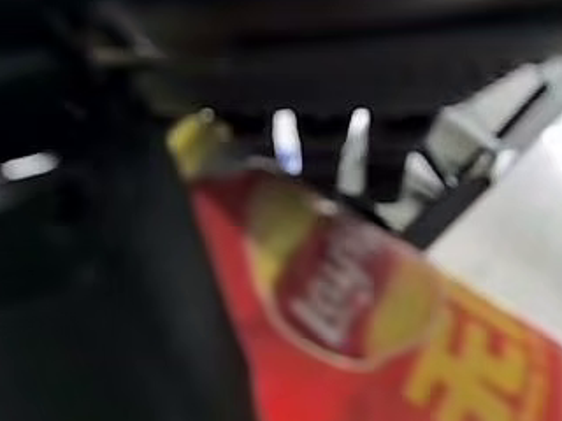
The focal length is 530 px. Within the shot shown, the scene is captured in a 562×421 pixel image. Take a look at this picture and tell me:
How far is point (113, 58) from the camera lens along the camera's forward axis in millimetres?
62

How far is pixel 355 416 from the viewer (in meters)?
0.12

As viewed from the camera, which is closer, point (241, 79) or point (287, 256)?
point (241, 79)

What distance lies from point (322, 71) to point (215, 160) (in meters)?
0.06

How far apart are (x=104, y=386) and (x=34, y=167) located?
0.03 m

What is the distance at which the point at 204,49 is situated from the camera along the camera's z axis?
60 mm

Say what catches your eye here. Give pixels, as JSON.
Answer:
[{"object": "red can", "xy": [494, 392]}]

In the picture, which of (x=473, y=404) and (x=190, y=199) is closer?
(x=190, y=199)

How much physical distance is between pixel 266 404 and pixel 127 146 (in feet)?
0.24

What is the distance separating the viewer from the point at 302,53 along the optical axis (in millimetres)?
61

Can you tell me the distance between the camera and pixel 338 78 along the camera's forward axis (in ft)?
0.22

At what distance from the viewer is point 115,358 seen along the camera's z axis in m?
0.06

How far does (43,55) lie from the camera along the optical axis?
2.37 inches

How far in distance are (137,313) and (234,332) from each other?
1.7 centimetres

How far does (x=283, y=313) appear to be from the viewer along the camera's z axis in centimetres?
11.6

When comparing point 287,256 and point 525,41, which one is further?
point 287,256

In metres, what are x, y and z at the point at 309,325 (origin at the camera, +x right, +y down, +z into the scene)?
(0.006, 0.026, 0.117)

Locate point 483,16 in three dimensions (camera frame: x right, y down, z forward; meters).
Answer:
(0.022, -0.021, 0.056)
